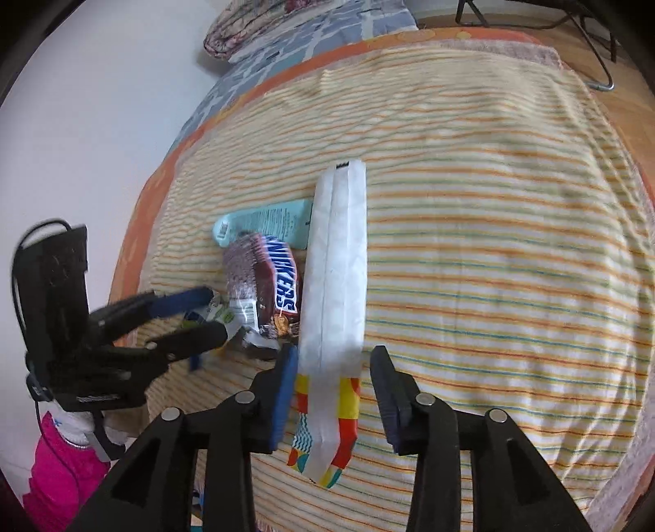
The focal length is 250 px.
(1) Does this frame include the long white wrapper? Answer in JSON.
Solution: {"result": true}
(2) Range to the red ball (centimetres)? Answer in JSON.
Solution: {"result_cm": null}
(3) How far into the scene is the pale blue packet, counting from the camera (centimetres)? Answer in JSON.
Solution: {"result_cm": 18.9}
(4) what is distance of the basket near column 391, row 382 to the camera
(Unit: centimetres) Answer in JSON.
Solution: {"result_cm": null}
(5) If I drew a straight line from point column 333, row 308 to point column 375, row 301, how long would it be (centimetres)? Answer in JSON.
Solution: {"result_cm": 3.1}
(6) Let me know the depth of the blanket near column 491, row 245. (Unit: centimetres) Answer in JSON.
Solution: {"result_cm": 11.6}
